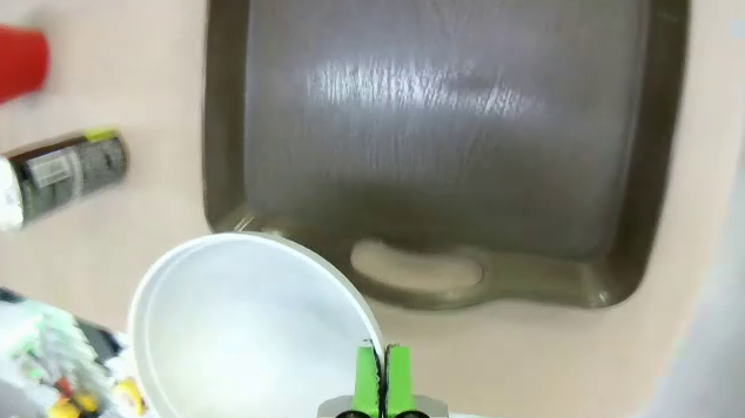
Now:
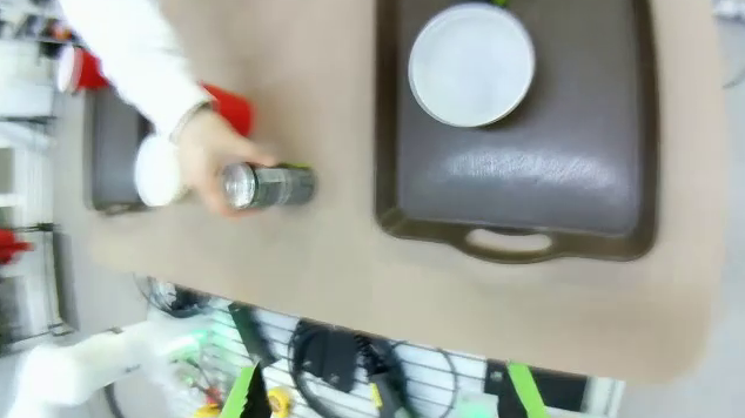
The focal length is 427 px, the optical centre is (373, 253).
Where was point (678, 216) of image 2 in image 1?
[663, 242]
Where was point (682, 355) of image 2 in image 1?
[633, 402]
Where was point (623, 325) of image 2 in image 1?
[567, 372]
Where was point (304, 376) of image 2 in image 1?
hidden
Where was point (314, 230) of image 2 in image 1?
[130, 223]
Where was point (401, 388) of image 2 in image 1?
hidden
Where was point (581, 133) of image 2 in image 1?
[546, 107]
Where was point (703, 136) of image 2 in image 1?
[715, 139]
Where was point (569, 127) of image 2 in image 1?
[529, 95]
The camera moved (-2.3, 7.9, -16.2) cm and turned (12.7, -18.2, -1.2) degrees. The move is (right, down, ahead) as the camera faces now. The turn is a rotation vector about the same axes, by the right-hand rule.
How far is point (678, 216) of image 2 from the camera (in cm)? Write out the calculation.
In image 1: (663, 242)
Lens distortion: too large to triangulate
Estimated depth ≈ 32.8 cm
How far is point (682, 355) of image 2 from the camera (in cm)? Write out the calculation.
In image 1: (633, 402)
Lens distortion: too large to triangulate
Estimated depth ≈ 33.8 cm
